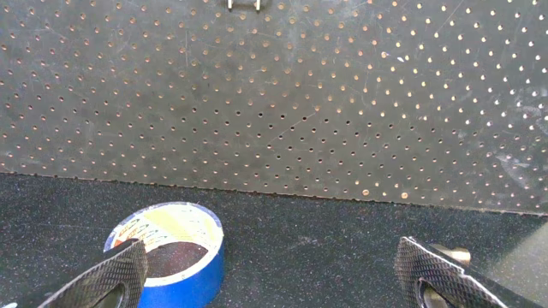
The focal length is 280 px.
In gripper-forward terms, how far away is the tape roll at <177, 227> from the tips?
13.9 cm
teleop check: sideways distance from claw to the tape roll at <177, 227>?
Left: 9.8 cm
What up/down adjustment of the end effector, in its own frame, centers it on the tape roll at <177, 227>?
Down: 12.1 cm
